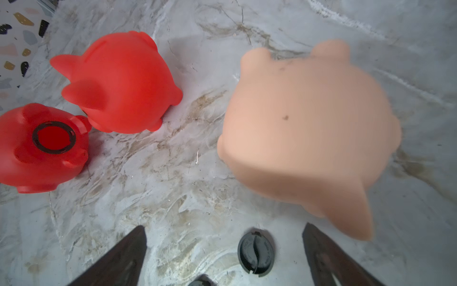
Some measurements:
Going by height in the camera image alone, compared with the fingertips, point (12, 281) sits lower.
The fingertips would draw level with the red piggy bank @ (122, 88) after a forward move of 0.113 m.
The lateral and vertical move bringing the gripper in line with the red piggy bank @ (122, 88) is 0.111 m to the left and 0.059 m up.
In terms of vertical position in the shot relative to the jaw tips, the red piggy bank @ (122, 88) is further up.
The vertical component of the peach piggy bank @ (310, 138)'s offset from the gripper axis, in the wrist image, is 0.051 m up.
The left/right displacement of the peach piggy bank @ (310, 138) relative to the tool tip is 0.044 m to the right.
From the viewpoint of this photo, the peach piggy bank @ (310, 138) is 0.085 m away.
